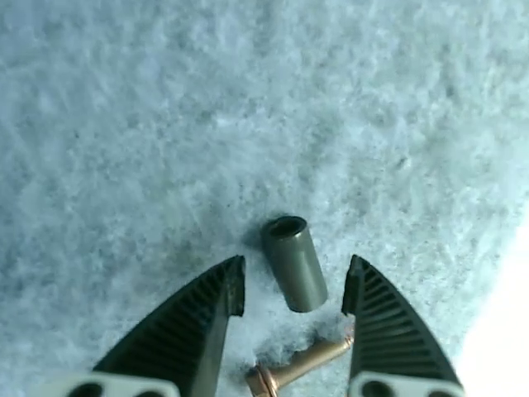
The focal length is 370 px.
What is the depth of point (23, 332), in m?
0.13
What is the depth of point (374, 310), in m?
0.10
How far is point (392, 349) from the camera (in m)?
0.09
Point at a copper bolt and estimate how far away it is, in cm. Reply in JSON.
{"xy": [299, 365], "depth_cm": 16.1}
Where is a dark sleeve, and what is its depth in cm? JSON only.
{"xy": [294, 263], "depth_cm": 13.8}
